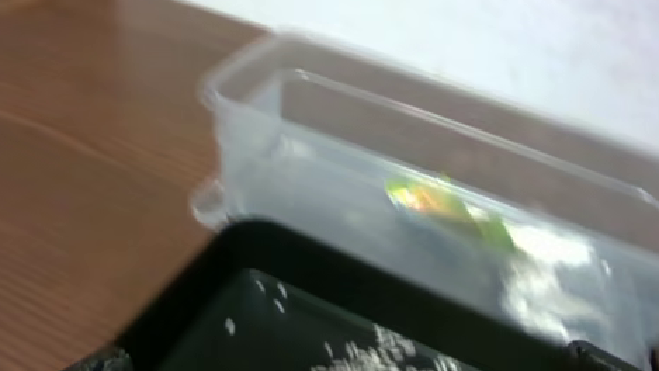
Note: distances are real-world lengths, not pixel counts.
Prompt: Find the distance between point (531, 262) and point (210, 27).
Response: Just about 51.4 centimetres.

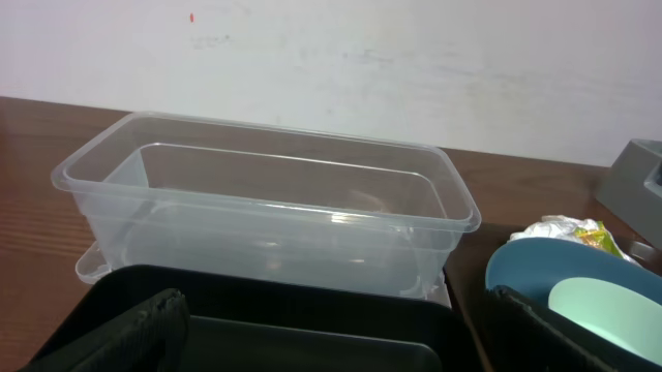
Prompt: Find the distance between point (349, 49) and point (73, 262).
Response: Just about 46.1 centimetres.

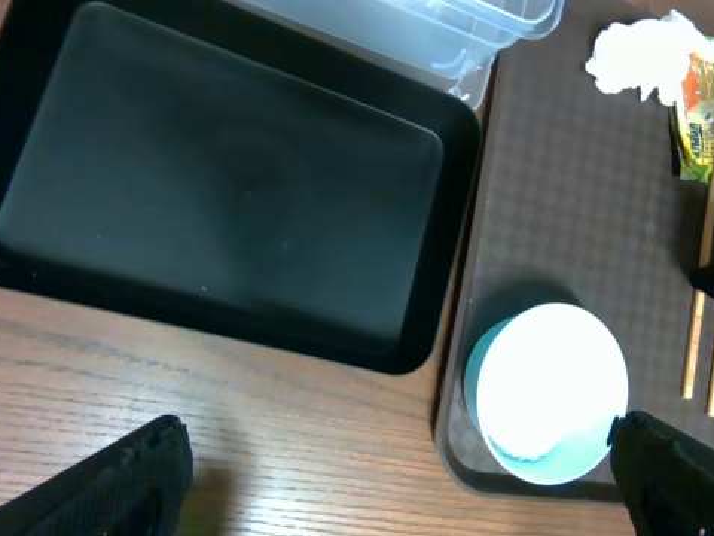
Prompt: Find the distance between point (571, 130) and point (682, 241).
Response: Just about 14.4 centimetres.

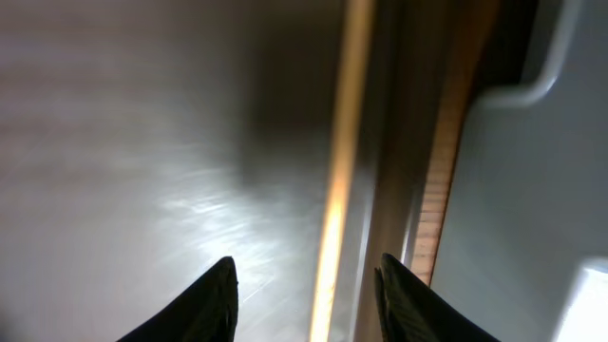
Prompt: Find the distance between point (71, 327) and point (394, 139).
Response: Just about 15.9 centimetres.

